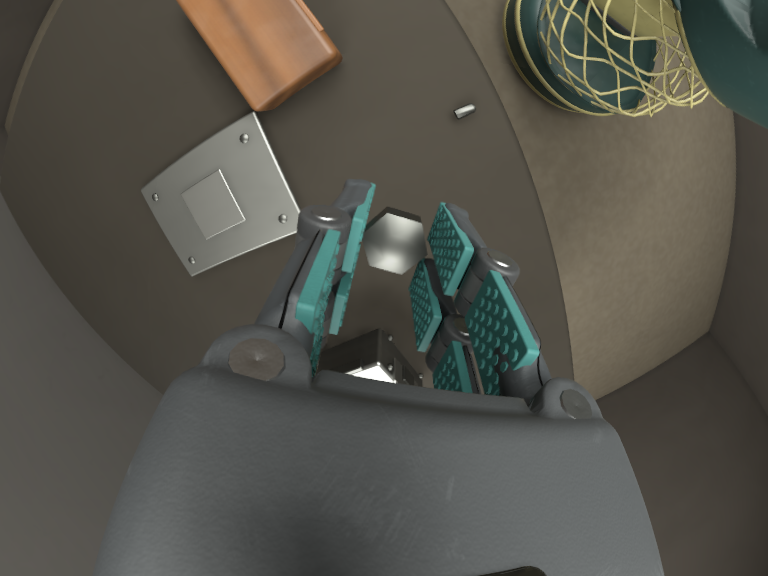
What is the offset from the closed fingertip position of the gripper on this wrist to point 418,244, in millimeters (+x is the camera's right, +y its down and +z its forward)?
(11, -7, 4)

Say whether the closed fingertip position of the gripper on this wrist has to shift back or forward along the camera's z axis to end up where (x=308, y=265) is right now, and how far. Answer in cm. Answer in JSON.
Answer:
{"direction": "back", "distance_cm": 6.6}

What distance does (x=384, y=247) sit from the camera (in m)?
0.132

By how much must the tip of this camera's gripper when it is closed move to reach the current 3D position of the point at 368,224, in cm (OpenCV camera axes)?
(-1.1, -1.6, 0.8)

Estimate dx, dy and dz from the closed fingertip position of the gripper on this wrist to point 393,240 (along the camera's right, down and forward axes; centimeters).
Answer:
(0.0, -0.8, 0.1)

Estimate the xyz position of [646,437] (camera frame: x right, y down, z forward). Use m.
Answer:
(1.963, 1.118, 1.429)

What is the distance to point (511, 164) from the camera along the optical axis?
309 mm

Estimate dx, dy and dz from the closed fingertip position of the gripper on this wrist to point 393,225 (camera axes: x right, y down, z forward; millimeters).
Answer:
(0, -14, -1)

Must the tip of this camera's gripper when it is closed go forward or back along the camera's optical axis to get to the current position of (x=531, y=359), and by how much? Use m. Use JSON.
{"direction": "back", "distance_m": 0.069}

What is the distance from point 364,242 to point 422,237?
0.026m

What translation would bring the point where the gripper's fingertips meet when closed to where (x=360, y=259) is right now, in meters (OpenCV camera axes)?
(-0.035, -0.024, 0.259)

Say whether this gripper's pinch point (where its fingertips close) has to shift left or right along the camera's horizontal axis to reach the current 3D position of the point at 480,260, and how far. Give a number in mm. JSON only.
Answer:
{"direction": "right", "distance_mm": 26}

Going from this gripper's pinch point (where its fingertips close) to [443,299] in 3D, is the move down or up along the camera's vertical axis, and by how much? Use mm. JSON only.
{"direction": "down", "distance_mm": 18}

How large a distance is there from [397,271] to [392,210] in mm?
29

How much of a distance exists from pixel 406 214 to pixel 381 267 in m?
0.028

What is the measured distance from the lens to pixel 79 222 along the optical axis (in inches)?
13.44

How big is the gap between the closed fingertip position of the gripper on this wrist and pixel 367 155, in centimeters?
22.7

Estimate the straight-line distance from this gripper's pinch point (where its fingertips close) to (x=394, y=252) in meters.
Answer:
0.005

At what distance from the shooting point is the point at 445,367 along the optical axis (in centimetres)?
10.1

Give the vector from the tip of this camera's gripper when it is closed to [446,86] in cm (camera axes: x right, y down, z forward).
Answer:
(6.2, -20.0, 13.4)
